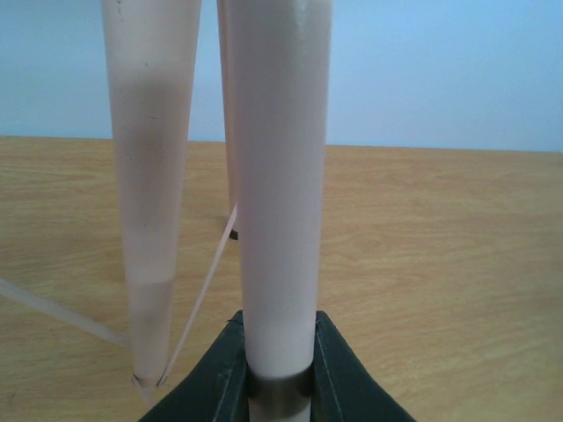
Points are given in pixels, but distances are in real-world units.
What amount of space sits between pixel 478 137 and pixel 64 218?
59.6cm

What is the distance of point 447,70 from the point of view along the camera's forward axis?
1.479 ft

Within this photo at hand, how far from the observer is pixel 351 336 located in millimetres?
294

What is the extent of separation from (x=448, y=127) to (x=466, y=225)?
0.580 feet

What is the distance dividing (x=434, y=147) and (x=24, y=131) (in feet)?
1.838

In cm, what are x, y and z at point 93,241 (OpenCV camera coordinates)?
(-16.4, 2.9, 30.4)

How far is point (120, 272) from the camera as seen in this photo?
0.288 metres

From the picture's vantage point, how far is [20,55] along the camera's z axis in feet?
1.057

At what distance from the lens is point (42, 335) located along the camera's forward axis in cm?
24.3

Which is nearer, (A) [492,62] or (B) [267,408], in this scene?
(B) [267,408]

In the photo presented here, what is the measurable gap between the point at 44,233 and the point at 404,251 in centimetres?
35.3

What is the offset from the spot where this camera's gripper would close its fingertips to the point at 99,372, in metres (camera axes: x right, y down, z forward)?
(-0.124, 0.079, 0.139)

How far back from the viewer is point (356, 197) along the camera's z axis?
42.4 centimetres

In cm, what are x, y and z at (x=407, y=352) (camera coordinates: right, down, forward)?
(11.1, 12.4, 29.4)

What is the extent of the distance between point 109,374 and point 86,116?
27.7 cm

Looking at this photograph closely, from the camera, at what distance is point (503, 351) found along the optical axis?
316 millimetres

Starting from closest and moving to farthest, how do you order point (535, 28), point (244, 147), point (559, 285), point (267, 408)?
1. point (244, 147)
2. point (267, 408)
3. point (559, 285)
4. point (535, 28)

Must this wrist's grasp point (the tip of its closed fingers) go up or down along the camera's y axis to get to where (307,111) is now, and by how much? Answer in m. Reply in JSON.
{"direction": "up", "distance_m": 0.047}

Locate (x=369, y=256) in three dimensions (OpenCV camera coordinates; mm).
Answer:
(96, 50, 363)

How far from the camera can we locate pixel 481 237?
1.388 ft

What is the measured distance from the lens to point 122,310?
26.6 cm

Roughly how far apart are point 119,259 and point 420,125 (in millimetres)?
445

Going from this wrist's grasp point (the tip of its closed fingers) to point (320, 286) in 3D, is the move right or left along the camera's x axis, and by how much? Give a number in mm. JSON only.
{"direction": "right", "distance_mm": 39}

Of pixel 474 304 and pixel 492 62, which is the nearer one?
pixel 474 304

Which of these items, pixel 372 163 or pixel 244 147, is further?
pixel 372 163

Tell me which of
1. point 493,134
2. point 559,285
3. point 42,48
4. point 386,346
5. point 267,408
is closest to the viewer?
point 267,408

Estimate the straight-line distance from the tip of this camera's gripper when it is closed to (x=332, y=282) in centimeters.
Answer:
24.2
